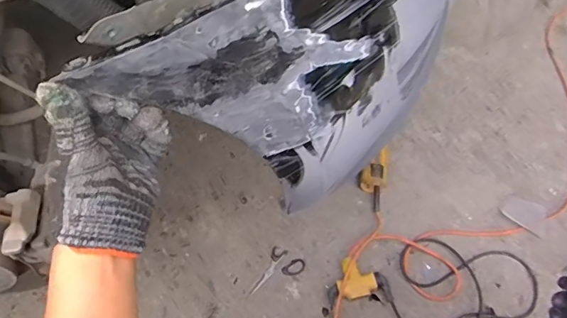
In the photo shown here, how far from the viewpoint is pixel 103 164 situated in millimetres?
312

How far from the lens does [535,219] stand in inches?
39.15

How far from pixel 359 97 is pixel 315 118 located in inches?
2.76

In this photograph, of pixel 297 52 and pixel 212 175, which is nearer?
pixel 297 52

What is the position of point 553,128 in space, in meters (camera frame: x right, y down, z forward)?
(0.671, -0.077, 1.144)

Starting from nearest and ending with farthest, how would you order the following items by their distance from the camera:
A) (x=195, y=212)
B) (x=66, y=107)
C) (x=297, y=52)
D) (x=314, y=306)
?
(x=66, y=107) → (x=297, y=52) → (x=314, y=306) → (x=195, y=212)

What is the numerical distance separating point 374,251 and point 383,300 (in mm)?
103

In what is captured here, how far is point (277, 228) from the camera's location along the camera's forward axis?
100.8 centimetres

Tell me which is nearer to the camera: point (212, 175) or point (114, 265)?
point (114, 265)

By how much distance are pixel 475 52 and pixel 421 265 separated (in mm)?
652

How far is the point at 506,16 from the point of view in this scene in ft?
4.258

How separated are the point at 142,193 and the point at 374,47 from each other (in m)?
0.269

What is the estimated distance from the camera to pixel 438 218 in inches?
40.11

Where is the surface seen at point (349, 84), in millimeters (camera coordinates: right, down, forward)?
(68, -76, 468)

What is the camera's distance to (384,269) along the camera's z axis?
948 mm

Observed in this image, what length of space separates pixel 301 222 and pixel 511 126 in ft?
1.974

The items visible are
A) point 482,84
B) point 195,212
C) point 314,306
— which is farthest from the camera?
point 482,84

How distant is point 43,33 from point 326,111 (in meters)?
0.685

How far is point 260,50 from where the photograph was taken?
354 mm

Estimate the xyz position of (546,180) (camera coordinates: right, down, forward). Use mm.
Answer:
(603, 50, 1054)

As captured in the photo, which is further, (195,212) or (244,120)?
(195,212)

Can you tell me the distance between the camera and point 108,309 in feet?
1.023

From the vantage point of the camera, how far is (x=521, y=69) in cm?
125.5
